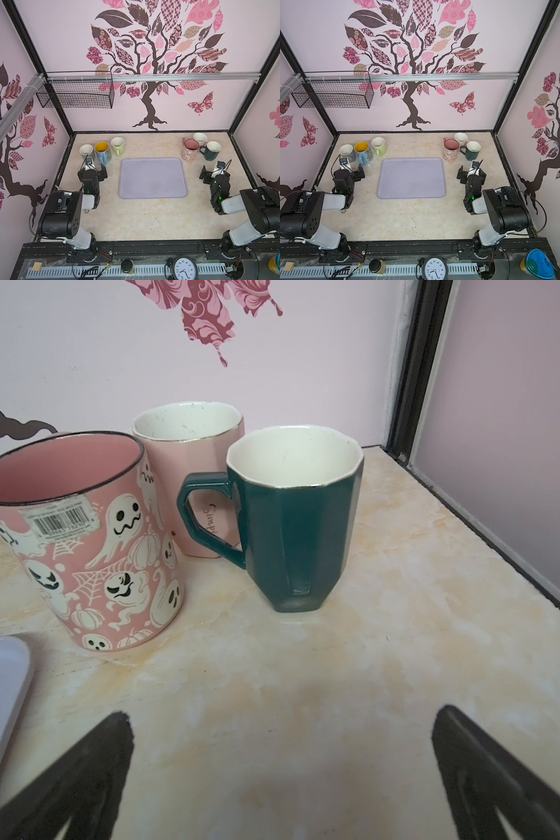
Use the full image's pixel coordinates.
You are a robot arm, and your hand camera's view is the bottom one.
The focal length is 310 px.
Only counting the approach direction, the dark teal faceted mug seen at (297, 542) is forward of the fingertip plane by 11.6 centimeters.
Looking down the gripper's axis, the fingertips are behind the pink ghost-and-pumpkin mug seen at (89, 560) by 9.2 centimeters.
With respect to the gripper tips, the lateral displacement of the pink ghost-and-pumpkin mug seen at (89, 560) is 11.1 centimeters to the left.
